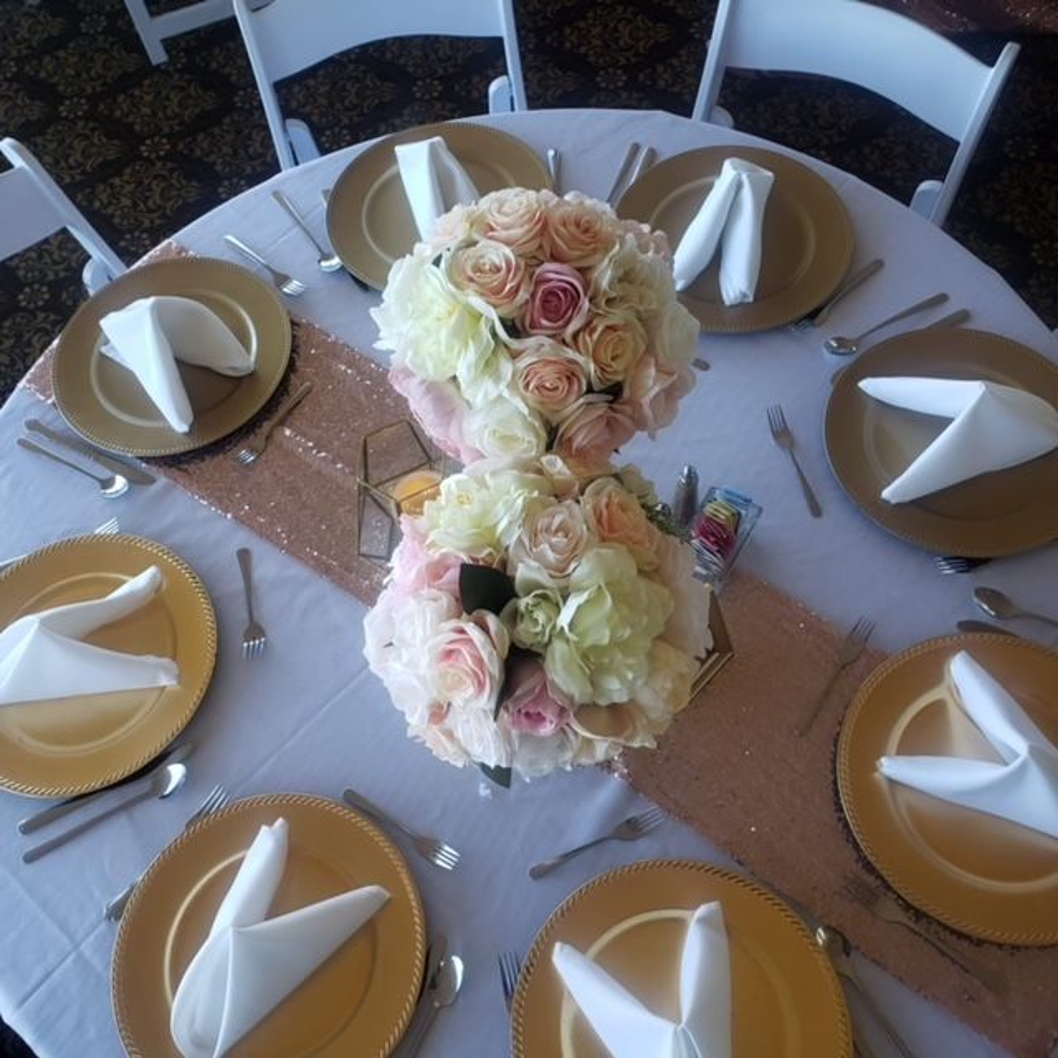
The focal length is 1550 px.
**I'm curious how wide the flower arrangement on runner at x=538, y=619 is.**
26.2 cm.

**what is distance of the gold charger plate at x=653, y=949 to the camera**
148.4 cm.

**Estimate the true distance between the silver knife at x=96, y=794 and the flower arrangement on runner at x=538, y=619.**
61.1 cm.

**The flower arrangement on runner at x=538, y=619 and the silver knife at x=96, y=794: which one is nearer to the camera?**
The flower arrangement on runner.

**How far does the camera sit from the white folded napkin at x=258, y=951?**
145.4 cm.

